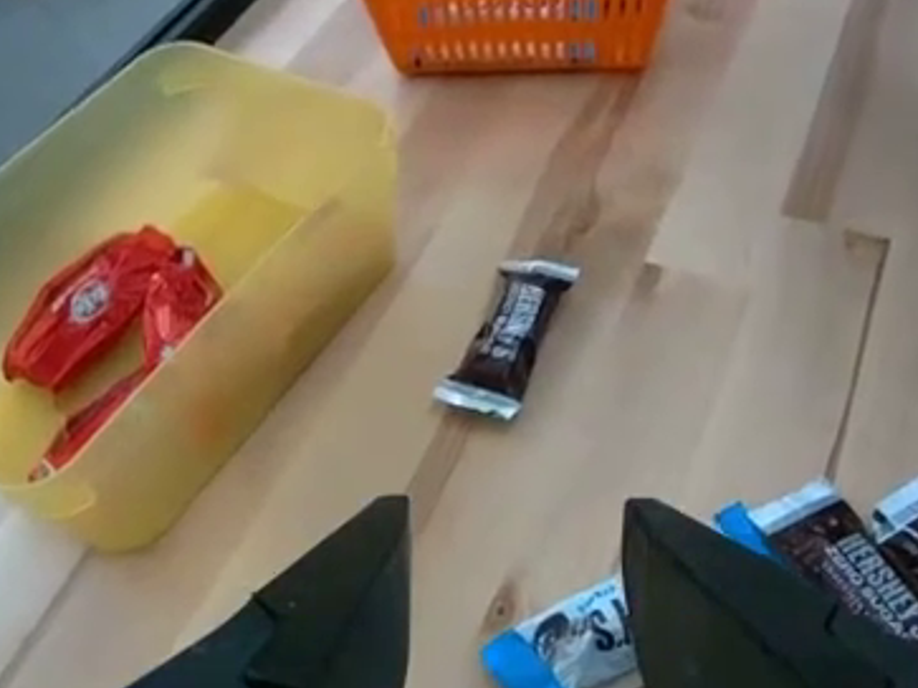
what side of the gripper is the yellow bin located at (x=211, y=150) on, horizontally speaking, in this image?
left
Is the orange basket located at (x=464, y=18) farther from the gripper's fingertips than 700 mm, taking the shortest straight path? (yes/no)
no
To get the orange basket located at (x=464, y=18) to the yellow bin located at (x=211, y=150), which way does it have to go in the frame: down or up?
down
